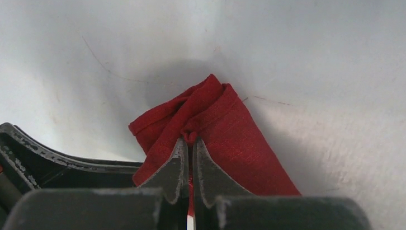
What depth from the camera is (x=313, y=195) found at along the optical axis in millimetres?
169

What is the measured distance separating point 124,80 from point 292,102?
128mm

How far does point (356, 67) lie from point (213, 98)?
79 mm

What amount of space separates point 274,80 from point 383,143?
70 millimetres

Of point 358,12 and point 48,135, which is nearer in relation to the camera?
point 358,12

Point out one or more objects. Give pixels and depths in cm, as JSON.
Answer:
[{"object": "cloth", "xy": [234, 133], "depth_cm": 14.6}]

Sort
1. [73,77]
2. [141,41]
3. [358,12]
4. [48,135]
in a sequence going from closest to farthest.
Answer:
[358,12]
[141,41]
[73,77]
[48,135]

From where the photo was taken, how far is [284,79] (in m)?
0.147

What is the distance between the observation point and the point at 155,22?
0.164 metres

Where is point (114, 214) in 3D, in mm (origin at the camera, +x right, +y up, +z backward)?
(-12, -13, -31)

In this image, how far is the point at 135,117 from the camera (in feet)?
0.670

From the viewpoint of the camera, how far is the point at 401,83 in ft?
0.414

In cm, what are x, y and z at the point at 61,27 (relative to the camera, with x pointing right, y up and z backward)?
(-12.0, 7.4, -19.8)

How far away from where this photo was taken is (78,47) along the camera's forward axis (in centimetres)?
19.9

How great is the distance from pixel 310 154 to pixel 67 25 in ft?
0.692

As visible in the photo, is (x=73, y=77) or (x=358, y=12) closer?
(x=358, y=12)

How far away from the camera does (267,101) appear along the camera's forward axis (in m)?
0.156

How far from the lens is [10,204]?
116mm
